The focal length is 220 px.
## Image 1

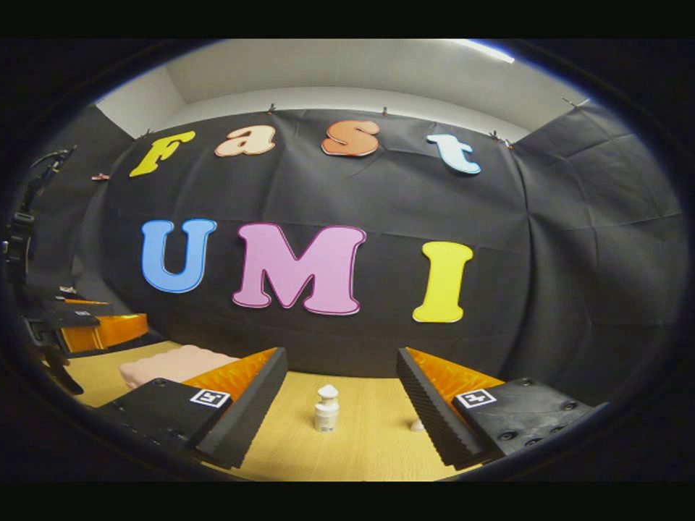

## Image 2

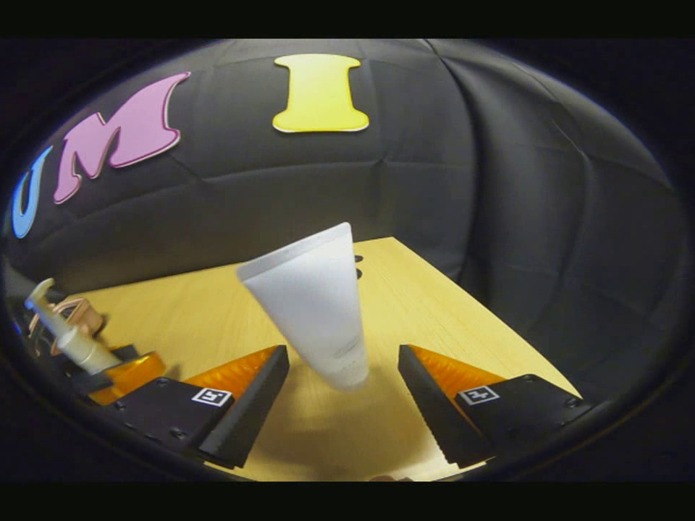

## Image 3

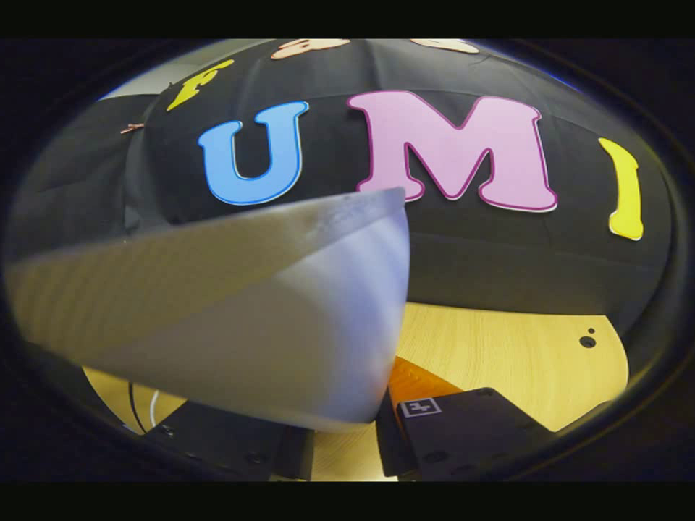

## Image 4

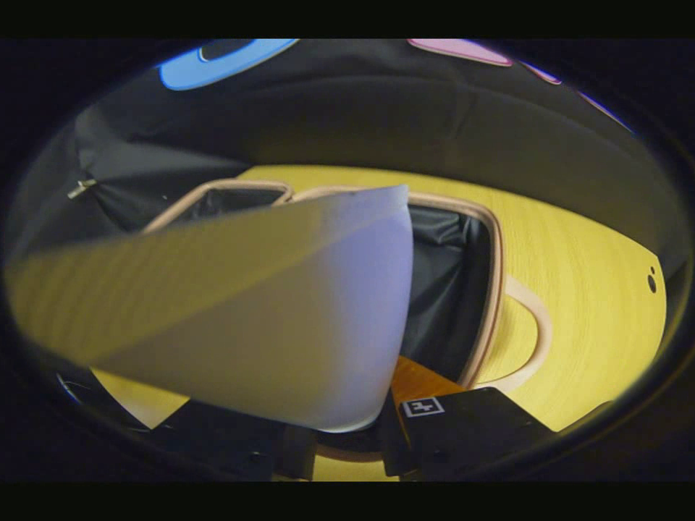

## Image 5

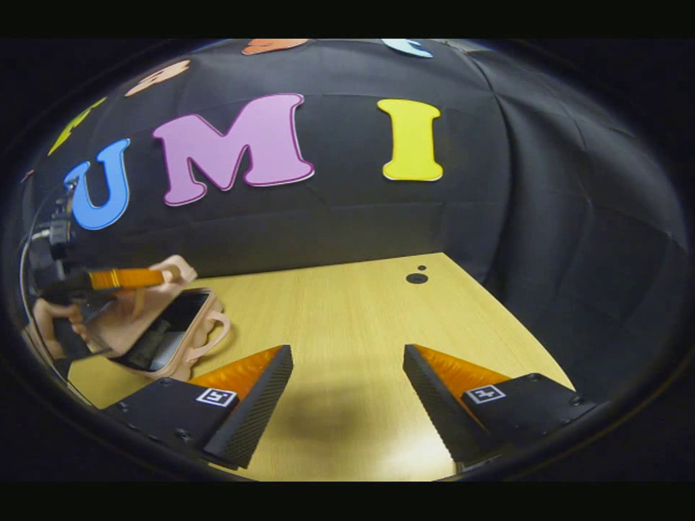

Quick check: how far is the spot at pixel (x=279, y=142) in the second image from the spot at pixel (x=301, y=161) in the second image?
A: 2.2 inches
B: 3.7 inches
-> A: 2.2 inches
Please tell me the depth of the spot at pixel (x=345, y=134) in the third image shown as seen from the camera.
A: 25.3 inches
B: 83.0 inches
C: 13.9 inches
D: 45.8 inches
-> C: 13.9 inches
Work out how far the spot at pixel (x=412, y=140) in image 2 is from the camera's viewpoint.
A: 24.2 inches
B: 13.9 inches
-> B: 13.9 inches
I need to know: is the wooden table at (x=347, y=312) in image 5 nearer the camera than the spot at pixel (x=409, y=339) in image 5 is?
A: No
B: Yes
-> A: No
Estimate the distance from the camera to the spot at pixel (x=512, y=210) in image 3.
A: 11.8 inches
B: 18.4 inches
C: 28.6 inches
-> A: 11.8 inches
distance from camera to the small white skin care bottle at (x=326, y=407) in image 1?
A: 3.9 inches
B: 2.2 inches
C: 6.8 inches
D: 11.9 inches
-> D: 11.9 inches
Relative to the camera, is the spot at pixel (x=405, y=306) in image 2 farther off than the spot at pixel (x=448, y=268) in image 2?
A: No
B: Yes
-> A: No
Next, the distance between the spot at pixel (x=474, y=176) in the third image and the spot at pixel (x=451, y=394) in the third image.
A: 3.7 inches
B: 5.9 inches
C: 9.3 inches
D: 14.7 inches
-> D: 14.7 inches
